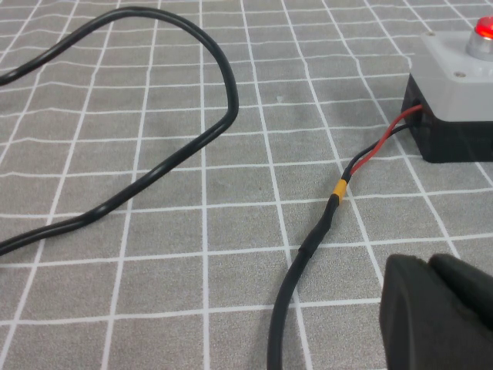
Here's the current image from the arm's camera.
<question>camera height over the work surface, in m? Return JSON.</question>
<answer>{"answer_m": 0.217}</answer>
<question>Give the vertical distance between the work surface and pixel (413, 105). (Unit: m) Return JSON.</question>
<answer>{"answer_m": 0.023}</answer>
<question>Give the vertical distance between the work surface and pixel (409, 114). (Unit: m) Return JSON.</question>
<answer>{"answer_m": 0.016}</answer>
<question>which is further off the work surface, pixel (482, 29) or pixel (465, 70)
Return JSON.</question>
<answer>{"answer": "pixel (482, 29)"}</answer>
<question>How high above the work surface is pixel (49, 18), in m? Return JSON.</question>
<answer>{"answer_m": 0.000}</answer>
